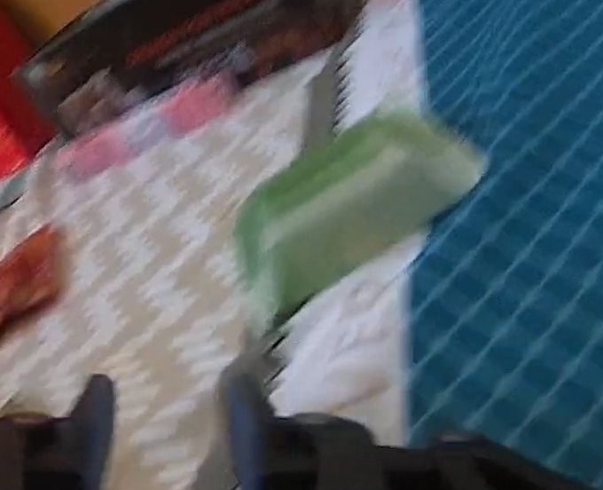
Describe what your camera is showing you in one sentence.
A blurry view shows a light green packet above a beige and white zigzag-patterned surface, with a blue surface with a grid of pale lines on the right, a dark box and pink item at the top left, a reddish item on the left, and dark gripper fingers along the bottom.
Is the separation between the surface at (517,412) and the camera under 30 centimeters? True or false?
True.
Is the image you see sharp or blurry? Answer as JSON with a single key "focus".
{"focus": "blurry"}
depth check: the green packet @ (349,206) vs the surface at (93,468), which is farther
The green packet @ (349,206) is the more distant one.
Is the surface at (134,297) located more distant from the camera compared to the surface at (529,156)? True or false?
True.
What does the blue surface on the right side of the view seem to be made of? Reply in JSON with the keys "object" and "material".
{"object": "blue surface on the right", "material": "fabric"}
